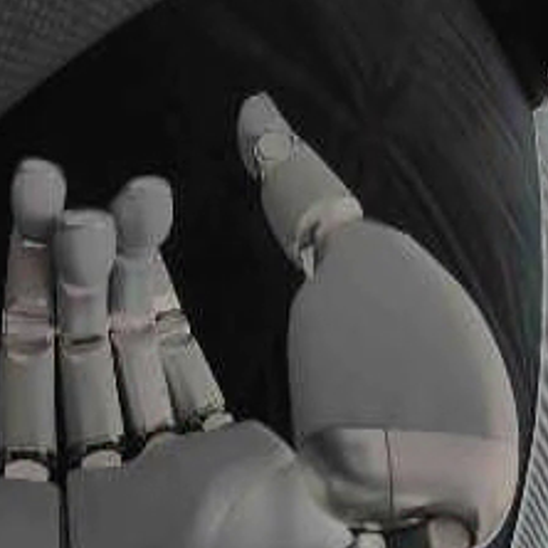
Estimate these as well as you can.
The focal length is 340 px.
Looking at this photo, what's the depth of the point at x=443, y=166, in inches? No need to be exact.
42
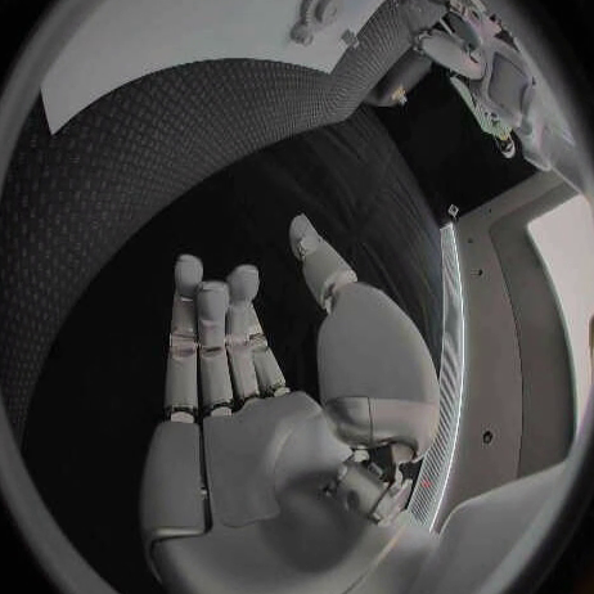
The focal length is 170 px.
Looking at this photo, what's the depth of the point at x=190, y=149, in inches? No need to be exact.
6
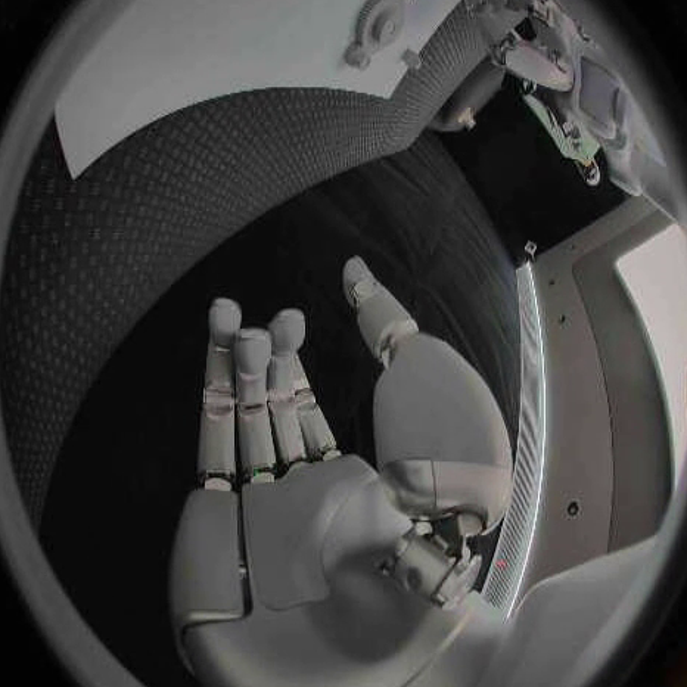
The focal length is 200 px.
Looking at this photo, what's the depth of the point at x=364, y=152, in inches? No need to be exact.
14
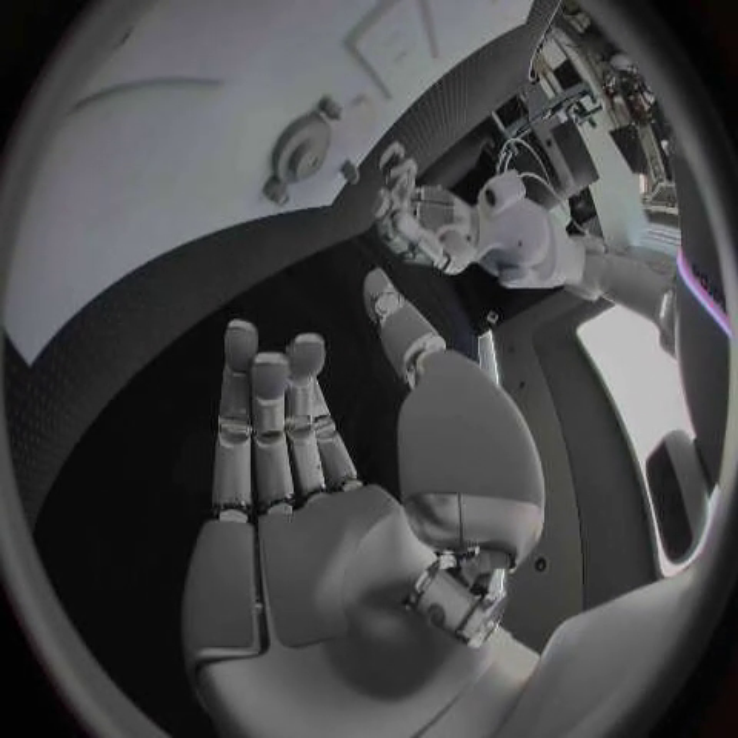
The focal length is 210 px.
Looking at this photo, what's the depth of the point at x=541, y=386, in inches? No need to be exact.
71
